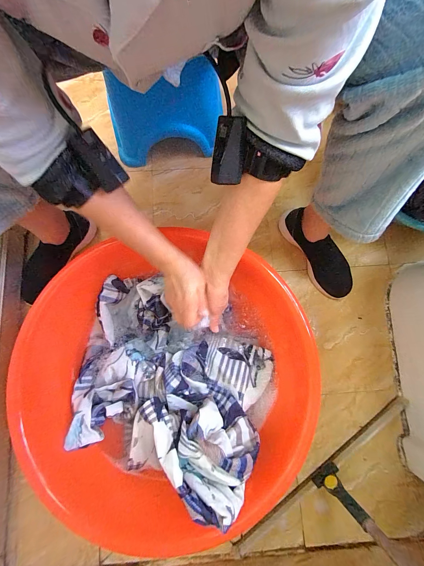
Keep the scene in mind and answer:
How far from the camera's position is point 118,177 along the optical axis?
12.11 inches

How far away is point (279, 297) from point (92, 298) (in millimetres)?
381

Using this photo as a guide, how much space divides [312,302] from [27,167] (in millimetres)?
608

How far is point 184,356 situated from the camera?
53.1 cm

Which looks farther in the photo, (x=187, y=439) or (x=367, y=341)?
(x=367, y=341)

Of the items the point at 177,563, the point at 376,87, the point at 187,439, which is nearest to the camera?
the point at 376,87

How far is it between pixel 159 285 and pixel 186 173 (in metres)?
0.356

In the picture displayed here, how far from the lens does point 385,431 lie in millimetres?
572

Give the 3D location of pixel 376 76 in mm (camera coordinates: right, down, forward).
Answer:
(161, -201, 245)

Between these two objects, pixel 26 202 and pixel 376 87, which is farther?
pixel 26 202

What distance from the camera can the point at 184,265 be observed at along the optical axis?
0.401 meters

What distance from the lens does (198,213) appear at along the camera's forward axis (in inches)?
26.17

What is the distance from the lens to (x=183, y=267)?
1.311 ft

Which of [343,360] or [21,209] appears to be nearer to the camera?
[21,209]

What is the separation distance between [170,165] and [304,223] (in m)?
0.391

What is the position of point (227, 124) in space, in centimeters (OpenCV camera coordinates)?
(1.6, -17.2, 27.2)

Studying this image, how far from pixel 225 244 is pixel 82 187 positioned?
0.659 ft

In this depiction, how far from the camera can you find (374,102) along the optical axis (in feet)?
0.840

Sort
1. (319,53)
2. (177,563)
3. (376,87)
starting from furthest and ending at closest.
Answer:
(177,563) > (376,87) > (319,53)

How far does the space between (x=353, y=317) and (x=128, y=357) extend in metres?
0.537

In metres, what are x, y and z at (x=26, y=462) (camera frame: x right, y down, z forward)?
(-0.301, 0.290, 0.406)

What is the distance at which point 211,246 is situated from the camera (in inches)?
15.48

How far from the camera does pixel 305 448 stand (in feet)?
1.368
